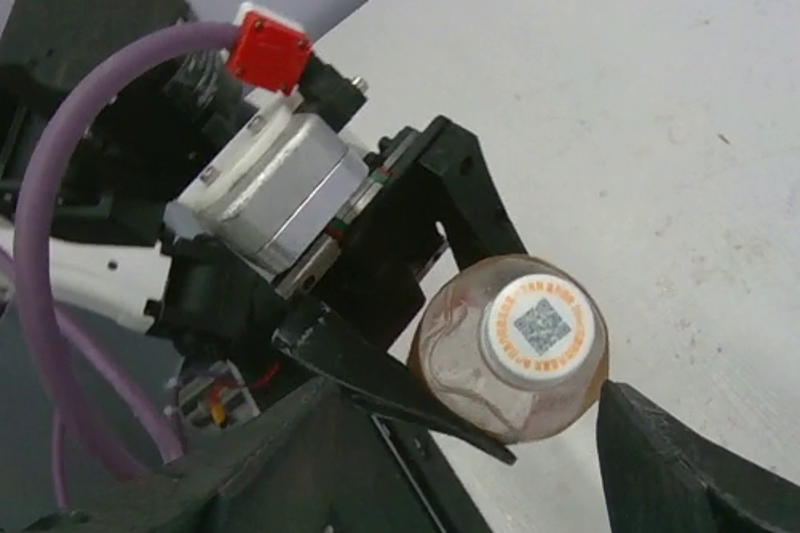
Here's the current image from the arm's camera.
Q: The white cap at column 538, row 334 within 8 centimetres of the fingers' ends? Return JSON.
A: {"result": true}
